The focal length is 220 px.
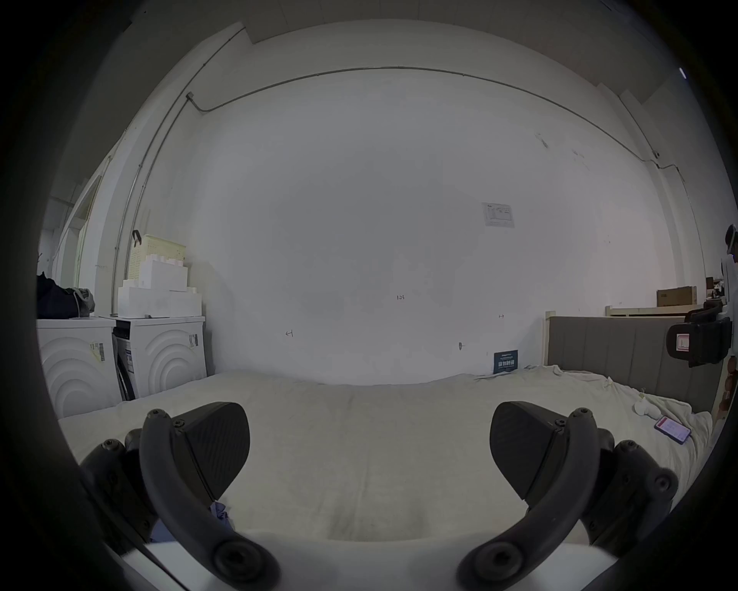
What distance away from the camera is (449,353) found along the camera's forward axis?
1.144 metres

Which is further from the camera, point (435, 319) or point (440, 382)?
point (435, 319)

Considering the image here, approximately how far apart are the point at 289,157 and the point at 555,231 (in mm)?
1975

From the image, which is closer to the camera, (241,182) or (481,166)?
(481,166)

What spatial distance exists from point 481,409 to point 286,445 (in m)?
0.672

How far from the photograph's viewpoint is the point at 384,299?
3.896 feet

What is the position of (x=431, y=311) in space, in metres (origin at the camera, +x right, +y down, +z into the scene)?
(0.340, 0.082, 1.167)

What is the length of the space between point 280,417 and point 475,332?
1.068 meters

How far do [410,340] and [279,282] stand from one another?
83.1 centimetres

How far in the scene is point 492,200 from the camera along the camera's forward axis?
118.0 centimetres

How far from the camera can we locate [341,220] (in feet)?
4.042

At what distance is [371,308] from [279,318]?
553 millimetres

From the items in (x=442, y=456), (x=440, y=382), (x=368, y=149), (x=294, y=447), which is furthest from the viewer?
(x=368, y=149)

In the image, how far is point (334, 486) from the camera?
35.0 centimetres

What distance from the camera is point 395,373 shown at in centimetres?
115.1

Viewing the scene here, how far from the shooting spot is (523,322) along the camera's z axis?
1.124m

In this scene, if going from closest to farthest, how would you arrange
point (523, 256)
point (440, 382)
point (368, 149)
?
1. point (440, 382)
2. point (523, 256)
3. point (368, 149)

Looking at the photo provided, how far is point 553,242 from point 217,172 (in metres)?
2.631

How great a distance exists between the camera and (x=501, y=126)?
3.939 feet

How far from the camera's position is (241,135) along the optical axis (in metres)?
1.341

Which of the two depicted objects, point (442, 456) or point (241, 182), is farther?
point (241, 182)

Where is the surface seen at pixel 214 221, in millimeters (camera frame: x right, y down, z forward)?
(-1156, -557, 1298)

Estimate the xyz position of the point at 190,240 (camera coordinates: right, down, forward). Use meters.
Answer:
(-1.425, -0.443, 1.308)
